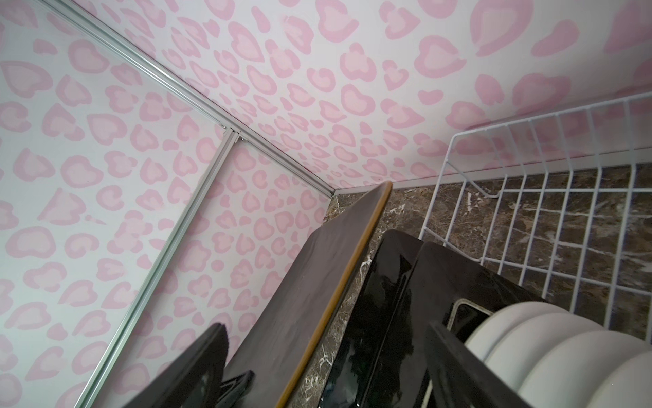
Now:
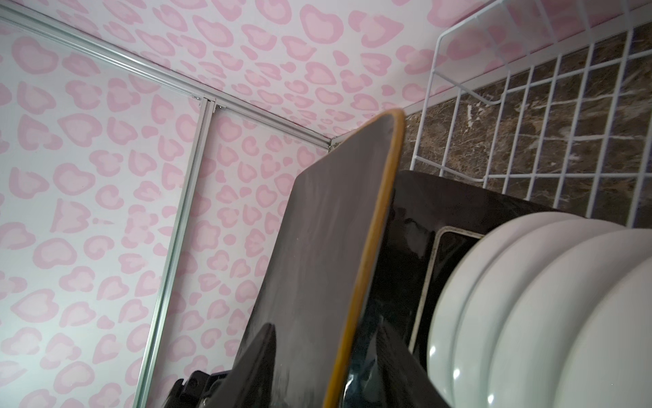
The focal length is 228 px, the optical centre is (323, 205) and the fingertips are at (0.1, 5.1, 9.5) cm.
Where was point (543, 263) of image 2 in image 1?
[547, 347]
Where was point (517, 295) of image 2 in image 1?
[527, 371]
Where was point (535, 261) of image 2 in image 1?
[539, 344]
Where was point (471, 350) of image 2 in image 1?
out of view
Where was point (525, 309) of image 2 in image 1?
[535, 384]
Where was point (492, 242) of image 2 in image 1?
[501, 320]
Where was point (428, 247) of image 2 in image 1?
[446, 314]
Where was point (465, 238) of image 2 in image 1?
[476, 312]
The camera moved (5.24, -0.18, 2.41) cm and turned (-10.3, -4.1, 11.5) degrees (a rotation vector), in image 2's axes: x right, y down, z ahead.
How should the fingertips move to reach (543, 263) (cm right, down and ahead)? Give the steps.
In image 1: (547, 347)
Lens distortion: small
Without the rotation = (547, 347) rotated by (10.3, 4.1, -11.5) degrees = (583, 257)
Shift in x = 583 − 543 = 40 px
Pixels from centre = 583 − 323 = 260 px
Depth = (focal length × move right − pixels from centre × move ahead) / shift = (228 × 5.24 − 260 × 2.41) / 40 = (1194.72 − 626.6) / 40 = 568.12 / 40 = 14.2 cm
Right of the camera ≈ 13.7 cm
Down from the camera ≈ 3.4 cm
Offset = (right, down, depth) − fingertips = (13.7, 3.4, 14.2) − (0.1, 5.1, 9.5) = (13.6, -1.7, 4.7) cm
Between the fingers? no
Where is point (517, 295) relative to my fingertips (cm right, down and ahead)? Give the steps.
In image 1: (527, 371)
Lens distortion: small
Without the rotation = (527, 371) rotated by (10.3, 4.1, -11.5) degrees = (562, 282)
Shift in x = 562 − 517 = 45 px
Pixels from centre = 562 − 323 = 239 px
Depth = (focal length × move right − pixels from centre × move ahead) / shift = (228 × 5.24 − 239 × 2.41) / 45 = (1194.72 − 575.99) / 45 = 618.73 / 45 = 13.7 cm
Right of the camera ≈ 11.7 cm
Down from the camera ≈ 5.1 cm
Offset = (right, down, depth) − fingertips = (11.7, 5.1, 13.7) − (0.1, 5.1, 9.5) = (11.6, 0.0, 4.2) cm
Between the fingers? no
